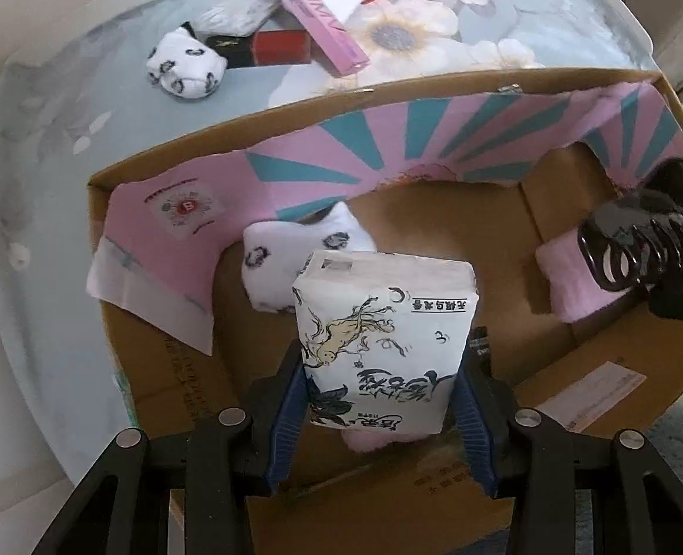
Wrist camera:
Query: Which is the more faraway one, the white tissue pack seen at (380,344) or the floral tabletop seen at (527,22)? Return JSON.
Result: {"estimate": "floral tabletop"}
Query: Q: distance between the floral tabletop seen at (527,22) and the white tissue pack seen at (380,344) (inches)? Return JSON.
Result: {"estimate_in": 14.1}
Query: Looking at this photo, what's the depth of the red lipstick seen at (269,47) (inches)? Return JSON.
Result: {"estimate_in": 9.3}
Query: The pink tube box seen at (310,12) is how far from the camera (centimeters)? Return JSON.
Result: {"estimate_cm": 22.0}
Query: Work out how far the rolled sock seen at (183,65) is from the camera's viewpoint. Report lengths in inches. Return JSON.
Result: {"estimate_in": 8.6}
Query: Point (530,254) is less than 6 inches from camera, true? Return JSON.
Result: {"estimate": false}
